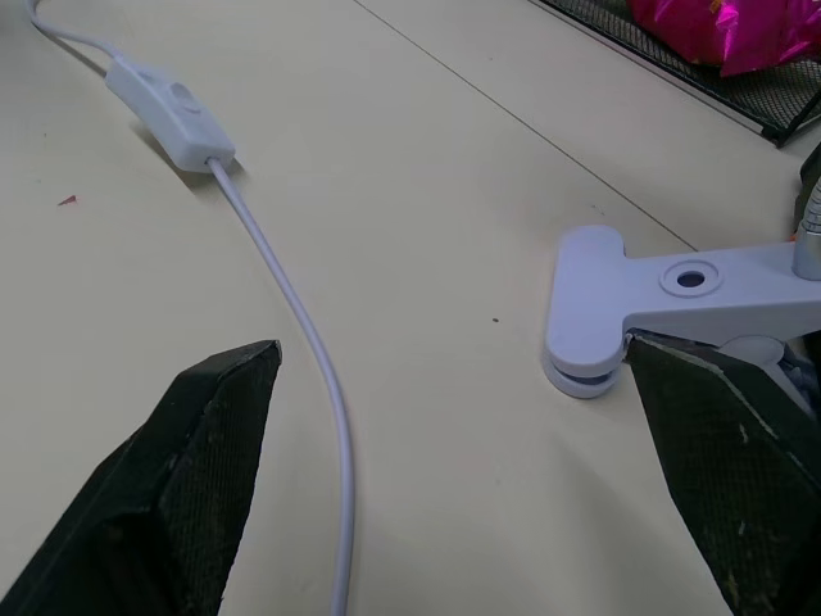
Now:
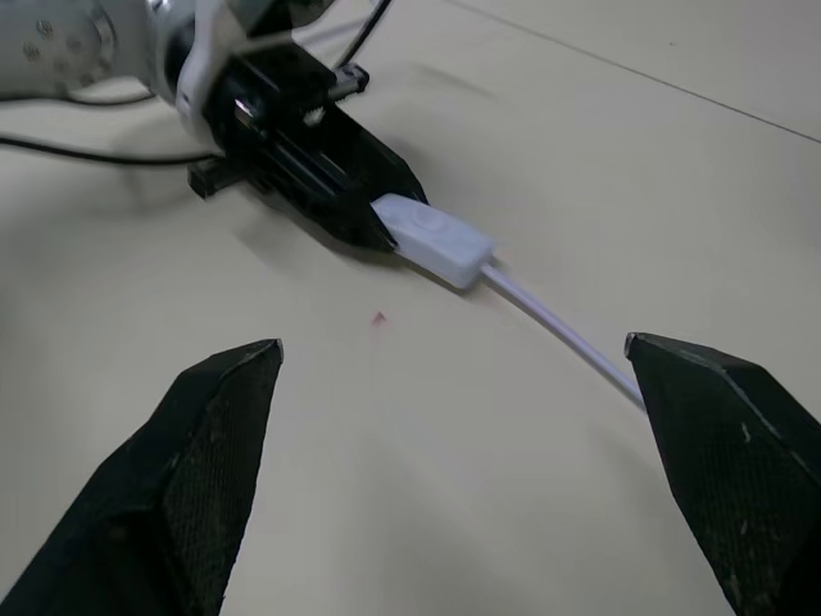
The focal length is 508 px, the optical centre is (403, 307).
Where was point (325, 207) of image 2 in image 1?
moved
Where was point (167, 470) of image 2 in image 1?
on the gripper
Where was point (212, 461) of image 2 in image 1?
on the gripper
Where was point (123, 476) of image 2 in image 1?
on the gripper
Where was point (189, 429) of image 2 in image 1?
on the gripper
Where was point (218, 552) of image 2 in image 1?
on the gripper
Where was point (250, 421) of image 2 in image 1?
on the gripper
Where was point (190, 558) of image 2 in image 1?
on the gripper
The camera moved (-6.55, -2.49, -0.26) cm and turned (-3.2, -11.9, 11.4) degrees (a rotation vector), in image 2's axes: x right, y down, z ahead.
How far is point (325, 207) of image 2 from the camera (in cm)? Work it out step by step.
Same point in image 1: it moved, so can't triangulate
Estimated depth ~ 22.7 cm
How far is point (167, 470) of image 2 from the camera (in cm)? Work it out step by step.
Same point in image 1: it moves with the camera, so can't triangulate
Estimated depth ~ 5.9 cm
